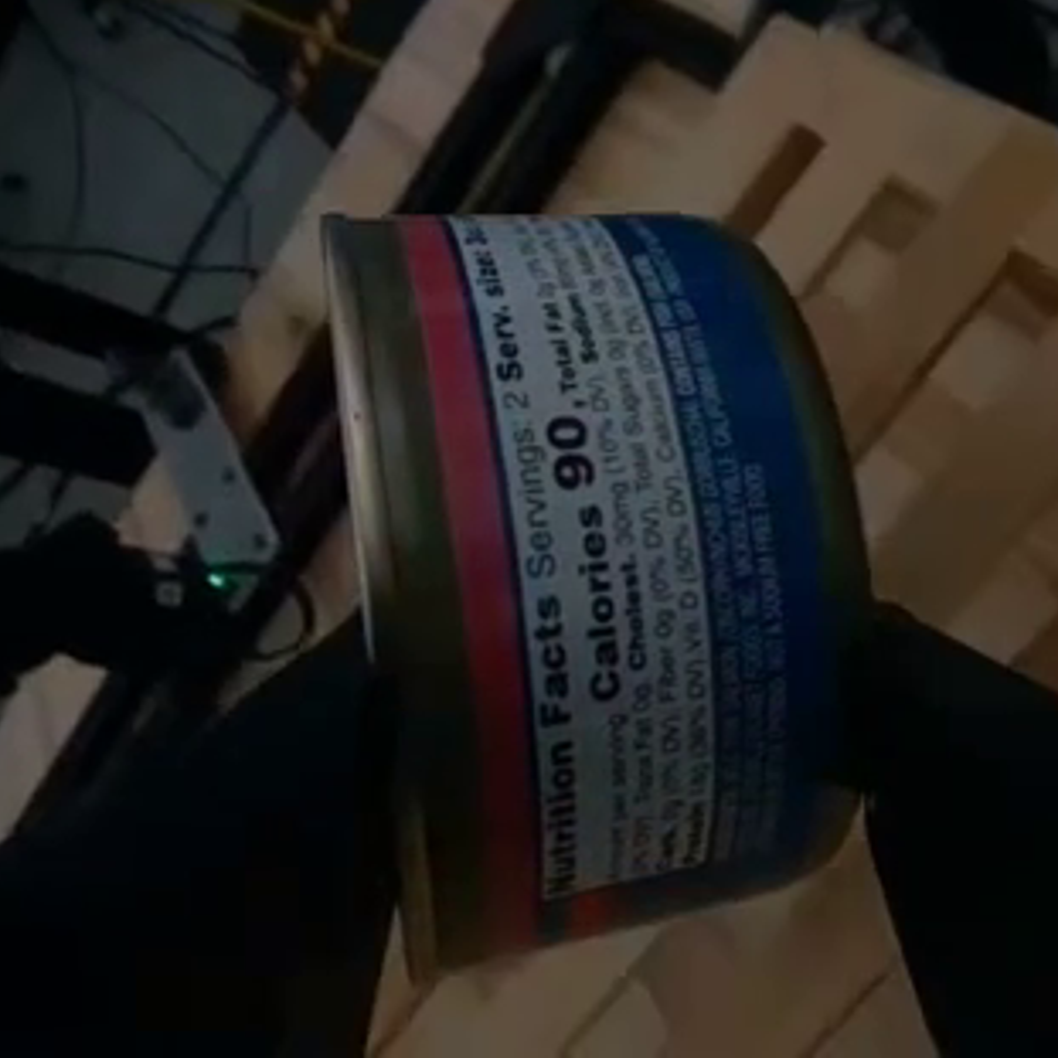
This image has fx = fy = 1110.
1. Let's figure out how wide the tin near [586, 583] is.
4.3 cm
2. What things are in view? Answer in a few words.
A labelled can, dark gripper fingers, slotted wooden pieces, cables
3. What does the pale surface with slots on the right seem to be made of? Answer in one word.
Wood
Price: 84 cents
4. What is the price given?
The price given is 84 cents.
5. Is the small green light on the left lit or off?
The small green light is lit.
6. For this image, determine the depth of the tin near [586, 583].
8.9 cm
